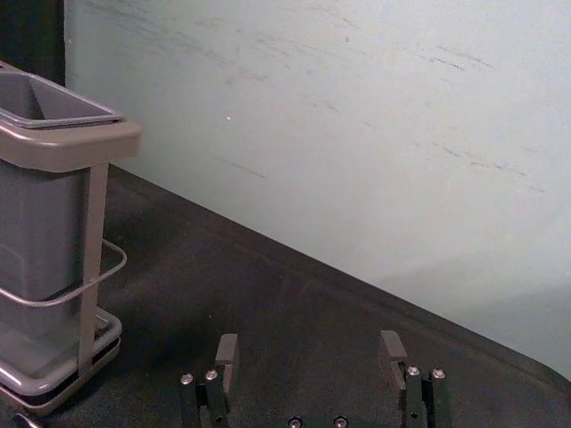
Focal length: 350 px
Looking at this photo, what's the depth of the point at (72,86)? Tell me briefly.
In camera coordinates, the point at (72,86) has a depth of 80.9 cm.
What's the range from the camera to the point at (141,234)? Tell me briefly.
The range from the camera to the point at (141,234) is 37.6 cm.
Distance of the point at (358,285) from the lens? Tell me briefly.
The point at (358,285) is at a depth of 40.5 cm.
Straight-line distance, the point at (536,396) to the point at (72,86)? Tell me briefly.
Between the point at (536,396) and the point at (72,86), the distance is 99.5 cm.
